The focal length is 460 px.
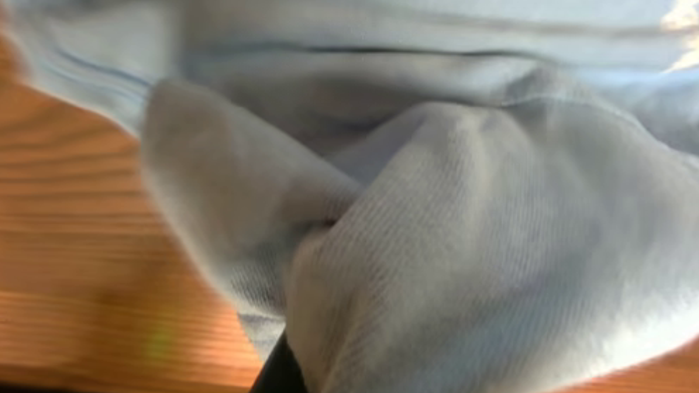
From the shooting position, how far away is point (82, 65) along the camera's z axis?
154 mm

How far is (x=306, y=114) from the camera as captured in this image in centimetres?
17.3

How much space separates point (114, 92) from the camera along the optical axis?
162 mm

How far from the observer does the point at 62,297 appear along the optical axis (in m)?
0.23

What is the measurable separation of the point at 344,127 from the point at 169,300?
0.440ft

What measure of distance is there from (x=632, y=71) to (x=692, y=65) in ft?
0.07

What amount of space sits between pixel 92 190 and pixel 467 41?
16.4 centimetres

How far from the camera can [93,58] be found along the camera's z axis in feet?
0.50

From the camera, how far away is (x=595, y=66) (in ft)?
0.57

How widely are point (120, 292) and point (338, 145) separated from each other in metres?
0.14

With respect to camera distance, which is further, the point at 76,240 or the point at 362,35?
the point at 76,240

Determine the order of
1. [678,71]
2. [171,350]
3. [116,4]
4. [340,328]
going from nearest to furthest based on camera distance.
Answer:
[340,328] < [116,4] < [678,71] < [171,350]

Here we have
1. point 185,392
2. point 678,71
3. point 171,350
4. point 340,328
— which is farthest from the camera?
point 185,392

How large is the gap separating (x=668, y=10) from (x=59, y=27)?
20.9 centimetres

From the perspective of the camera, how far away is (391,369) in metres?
0.08

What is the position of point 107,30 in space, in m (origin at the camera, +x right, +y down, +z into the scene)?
(-0.082, -0.056, 0.148)

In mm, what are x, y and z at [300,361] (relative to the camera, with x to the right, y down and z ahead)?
(-8, 27, 74)

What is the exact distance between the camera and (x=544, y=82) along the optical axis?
0.576 feet

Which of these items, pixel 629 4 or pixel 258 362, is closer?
pixel 629 4

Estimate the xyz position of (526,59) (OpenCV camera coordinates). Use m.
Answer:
(0.065, -0.050, 0.170)

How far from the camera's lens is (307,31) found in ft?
0.50

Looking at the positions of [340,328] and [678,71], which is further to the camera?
[678,71]

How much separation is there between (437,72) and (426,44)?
11 mm
